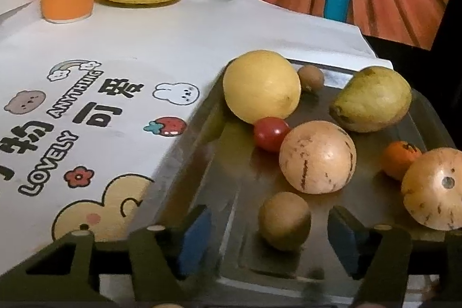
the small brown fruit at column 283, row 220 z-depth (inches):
6.4
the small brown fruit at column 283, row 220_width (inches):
1.0
